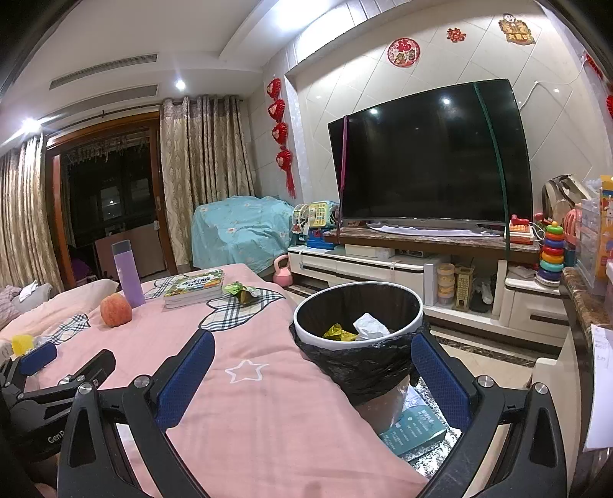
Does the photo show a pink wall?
No.

how far away is the round trash bin from the camera in this shot
(in metres) Just the number. Answer "absent" if you can't see it.
0.424

Find a low cabinet. Give the pixel, then the depth in metres. Answer "absent" if you can't see it.
(383, 265), 1.147 m

What distance is the TV at pixel (429, 161) from the camera at, in metres? Just the number. Answer "absent" if you can't see it.
0.995

